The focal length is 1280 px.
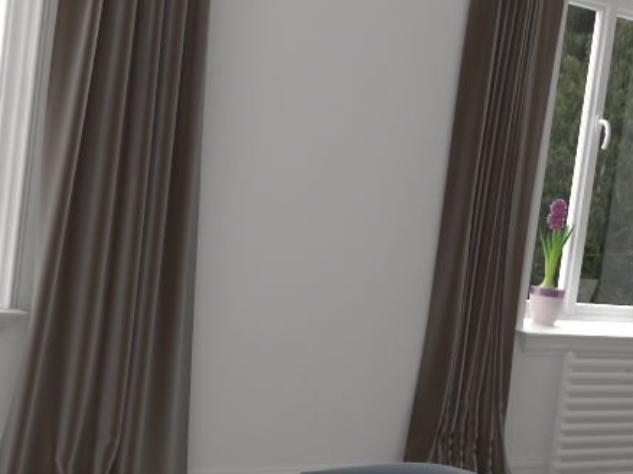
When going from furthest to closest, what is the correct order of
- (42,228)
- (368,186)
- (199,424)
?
(368,186), (199,424), (42,228)

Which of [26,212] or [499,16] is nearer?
[26,212]

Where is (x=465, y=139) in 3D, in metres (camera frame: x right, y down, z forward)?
(0.49, -0.32, 4.20)

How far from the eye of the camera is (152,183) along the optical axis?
345 centimetres

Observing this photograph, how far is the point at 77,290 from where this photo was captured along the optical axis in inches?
133

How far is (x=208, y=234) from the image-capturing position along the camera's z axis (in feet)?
12.2

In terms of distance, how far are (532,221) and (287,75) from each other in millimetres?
1149

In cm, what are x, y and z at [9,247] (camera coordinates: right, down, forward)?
(-81, 3, 338)

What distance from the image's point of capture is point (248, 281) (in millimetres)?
3832

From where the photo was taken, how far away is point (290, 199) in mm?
3889

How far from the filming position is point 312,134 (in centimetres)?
391

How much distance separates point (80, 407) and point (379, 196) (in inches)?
49.0

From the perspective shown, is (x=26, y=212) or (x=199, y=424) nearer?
(x=26, y=212)

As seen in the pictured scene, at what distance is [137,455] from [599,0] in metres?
2.71

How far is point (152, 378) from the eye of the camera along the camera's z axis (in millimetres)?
3531

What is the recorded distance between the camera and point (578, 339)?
4.62 m

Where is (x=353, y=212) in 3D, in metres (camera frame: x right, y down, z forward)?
(0.12, -0.08, 4.04)

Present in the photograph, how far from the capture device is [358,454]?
4160 millimetres

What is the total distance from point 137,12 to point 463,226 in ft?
4.44

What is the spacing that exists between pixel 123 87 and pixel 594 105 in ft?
7.82

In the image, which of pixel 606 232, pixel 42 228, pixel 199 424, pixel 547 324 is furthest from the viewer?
pixel 606 232

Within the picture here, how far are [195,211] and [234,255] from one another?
23 cm
